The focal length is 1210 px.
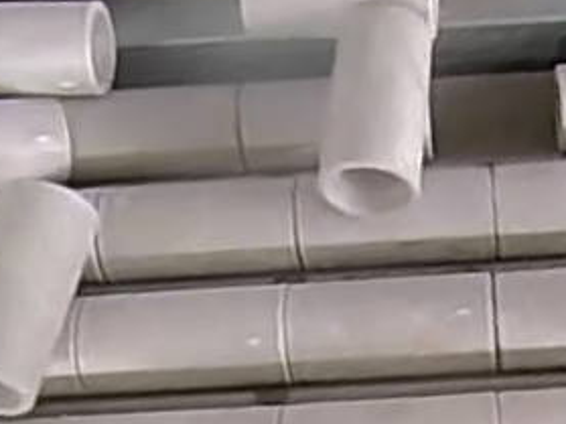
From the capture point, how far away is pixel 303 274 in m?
0.514

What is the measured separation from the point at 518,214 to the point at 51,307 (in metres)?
0.187

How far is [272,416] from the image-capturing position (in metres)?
0.461

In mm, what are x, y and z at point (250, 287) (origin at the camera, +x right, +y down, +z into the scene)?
(-13, 32, 514)

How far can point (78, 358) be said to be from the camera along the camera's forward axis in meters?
0.489

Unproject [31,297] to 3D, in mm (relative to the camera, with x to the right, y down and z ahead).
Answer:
(-92, 32, 468)

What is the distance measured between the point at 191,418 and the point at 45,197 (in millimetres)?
102

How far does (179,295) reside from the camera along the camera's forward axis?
51.4cm

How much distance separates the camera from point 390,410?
454 mm

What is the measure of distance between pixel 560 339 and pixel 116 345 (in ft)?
0.581

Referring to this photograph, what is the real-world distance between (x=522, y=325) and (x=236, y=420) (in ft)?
0.380

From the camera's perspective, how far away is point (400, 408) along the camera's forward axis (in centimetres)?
45.4

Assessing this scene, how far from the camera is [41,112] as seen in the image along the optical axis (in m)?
0.541

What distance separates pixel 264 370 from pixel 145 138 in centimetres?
12.5

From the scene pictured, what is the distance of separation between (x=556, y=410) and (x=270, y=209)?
0.492 feet

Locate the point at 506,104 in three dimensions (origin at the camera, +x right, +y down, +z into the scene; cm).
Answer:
(10.7, -5.2, 57.3)

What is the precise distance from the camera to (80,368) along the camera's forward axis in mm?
488

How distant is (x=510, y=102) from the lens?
1.879ft
